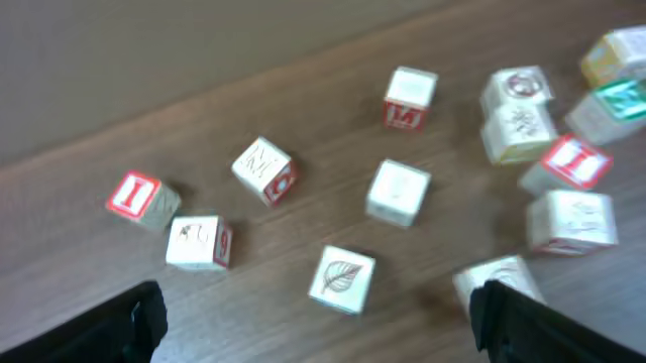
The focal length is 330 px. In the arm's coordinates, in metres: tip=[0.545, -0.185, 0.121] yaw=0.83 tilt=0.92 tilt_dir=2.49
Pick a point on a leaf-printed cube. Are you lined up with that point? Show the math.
Leaf-printed cube: pixel (341, 279)
Going straight down, the gripper lands at: (344, 323)
Error right in the picture ~ 0.000 m
Error up in the picture ~ 0.021 m
Picture right, in the arm's axes = (cos(yaw), sin(yaw)) = (cos(0.83), sin(0.83)) = (0.675, 0.738)
Picture up, in the arm's axes = (-sin(yaw), cos(yaw)) = (-0.738, 0.675)
Move = error right * picture right + error up * picture up = 0.000 * (0.675, 0.738) + 0.021 * (-0.738, 0.675) = (-0.015, 0.014) m
Target = tip + move = (0.545, -0.185) + (-0.015, 0.014) = (0.530, -0.171) m
Distance to move = sqrt((-0.015)**2 + 0.014**2) = 0.021 m
Lined up (within 0.02 m)? 0.021 >= 0.02, so no
